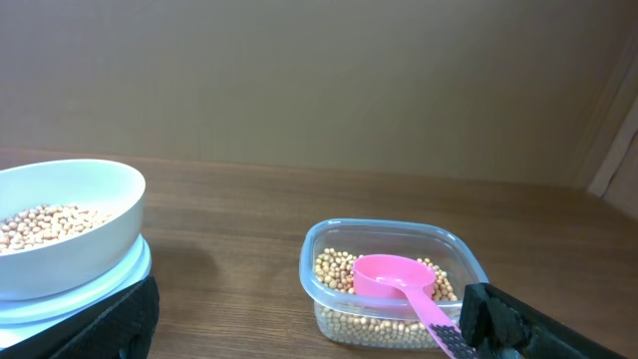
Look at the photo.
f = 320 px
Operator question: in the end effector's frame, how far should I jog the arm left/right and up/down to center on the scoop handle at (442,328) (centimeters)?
Right 8.1 centimeters and down 10.3 centimeters.

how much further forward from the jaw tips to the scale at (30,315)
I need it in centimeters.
11.3 centimeters.

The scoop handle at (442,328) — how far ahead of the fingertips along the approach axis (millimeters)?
78 millimeters.

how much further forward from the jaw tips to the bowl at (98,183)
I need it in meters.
0.253 meters.

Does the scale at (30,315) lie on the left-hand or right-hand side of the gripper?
Left.

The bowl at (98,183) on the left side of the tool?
Yep.

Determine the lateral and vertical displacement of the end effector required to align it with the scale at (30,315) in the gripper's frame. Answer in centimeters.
Left 22.8 centimeters and down 13.4 centimeters.

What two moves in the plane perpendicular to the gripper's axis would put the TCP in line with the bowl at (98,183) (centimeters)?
Left 24.7 centimeters and down 8.4 centimeters.

